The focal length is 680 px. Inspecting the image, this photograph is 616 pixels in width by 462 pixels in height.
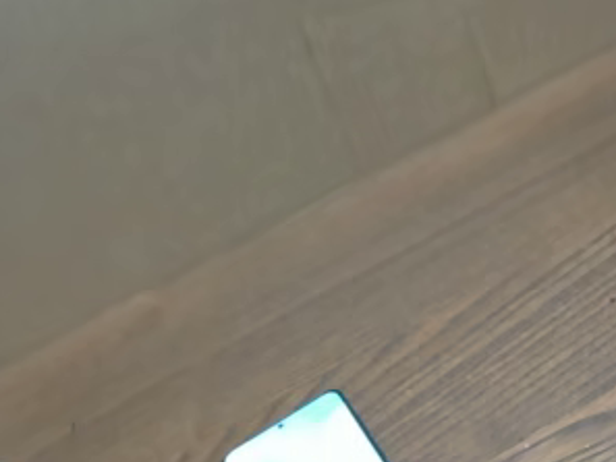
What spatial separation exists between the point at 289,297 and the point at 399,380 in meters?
0.153

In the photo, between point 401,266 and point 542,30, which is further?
point 542,30

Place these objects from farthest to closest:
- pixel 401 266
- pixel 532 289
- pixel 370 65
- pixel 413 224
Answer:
pixel 370 65 → pixel 413 224 → pixel 401 266 → pixel 532 289

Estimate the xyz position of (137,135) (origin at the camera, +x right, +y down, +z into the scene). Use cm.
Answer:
(-14.1, -7.9, 58.2)

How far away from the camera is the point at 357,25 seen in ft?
1.951

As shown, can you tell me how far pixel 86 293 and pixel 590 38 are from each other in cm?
53.2

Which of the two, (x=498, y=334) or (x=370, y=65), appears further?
(x=370, y=65)

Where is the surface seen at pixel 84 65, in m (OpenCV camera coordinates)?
(-0.177, -0.131, 0.556)

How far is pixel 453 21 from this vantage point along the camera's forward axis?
2.006ft

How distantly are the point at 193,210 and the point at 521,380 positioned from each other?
364mm

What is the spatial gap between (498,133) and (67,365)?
0.417 metres

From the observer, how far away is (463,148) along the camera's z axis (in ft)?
1.953

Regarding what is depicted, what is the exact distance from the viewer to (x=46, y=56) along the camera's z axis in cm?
54.9

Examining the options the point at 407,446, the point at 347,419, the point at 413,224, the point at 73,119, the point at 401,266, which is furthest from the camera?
the point at 73,119

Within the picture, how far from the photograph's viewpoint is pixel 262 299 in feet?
1.694

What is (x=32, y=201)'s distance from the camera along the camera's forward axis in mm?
580

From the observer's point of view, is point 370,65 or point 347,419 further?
point 370,65

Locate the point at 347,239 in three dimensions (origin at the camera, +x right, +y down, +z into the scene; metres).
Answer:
(0.033, 0.007, 0.542)

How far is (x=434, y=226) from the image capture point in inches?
19.61

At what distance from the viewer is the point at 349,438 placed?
332mm

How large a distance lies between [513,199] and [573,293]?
129 millimetres

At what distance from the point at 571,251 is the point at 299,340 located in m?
0.182

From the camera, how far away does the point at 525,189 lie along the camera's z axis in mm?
488
